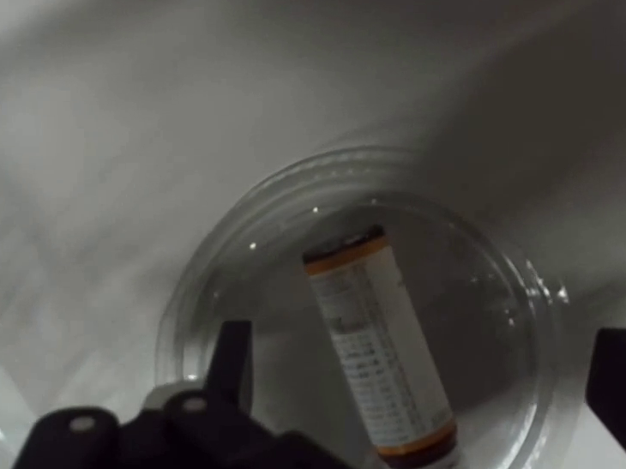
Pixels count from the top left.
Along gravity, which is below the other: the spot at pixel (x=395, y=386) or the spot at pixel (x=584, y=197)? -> The spot at pixel (x=584, y=197)
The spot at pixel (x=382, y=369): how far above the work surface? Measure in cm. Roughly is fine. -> 3 centimetres
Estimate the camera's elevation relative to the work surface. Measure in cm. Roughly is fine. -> 19 centimetres
